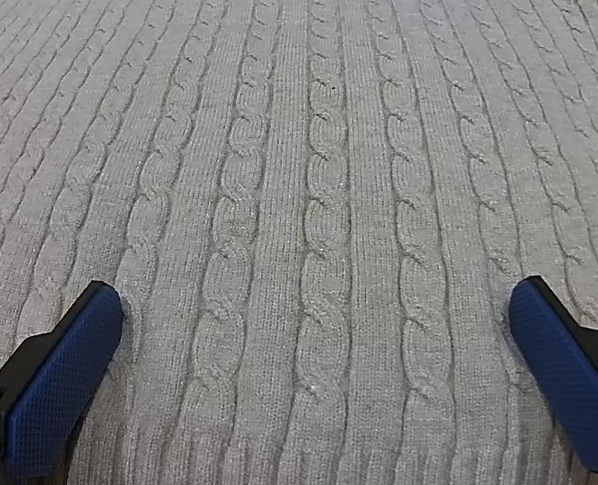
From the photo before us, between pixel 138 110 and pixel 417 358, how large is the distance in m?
0.123

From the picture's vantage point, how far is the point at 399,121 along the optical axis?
0.146 m

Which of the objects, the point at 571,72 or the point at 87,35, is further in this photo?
the point at 87,35

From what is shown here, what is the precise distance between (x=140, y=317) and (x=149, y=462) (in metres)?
0.037

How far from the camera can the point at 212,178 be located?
0.134 meters

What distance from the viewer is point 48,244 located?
12.0 cm

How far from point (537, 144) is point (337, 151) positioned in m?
0.068

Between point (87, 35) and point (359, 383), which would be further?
point (87, 35)

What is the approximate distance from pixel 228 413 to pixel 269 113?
98 millimetres

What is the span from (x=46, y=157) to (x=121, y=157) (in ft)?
0.097

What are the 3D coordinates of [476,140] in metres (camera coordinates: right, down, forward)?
(0.057, -0.031, 0.139)

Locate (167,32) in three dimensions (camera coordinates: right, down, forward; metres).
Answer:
(-0.061, -0.092, 0.188)

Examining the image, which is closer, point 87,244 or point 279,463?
point 279,463

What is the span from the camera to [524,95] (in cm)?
15.2

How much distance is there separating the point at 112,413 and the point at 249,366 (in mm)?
34

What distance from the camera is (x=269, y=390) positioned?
0.099 metres

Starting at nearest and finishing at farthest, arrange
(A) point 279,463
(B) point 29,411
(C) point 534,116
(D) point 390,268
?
1. (B) point 29,411
2. (A) point 279,463
3. (D) point 390,268
4. (C) point 534,116

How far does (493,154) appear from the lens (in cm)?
13.5

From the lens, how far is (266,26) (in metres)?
0.186

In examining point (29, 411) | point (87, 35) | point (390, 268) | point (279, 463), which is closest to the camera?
point (29, 411)

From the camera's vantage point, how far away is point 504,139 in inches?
5.48

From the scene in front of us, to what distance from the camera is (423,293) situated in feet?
0.360

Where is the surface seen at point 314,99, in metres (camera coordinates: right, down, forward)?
(0.005, -0.049, 0.153)
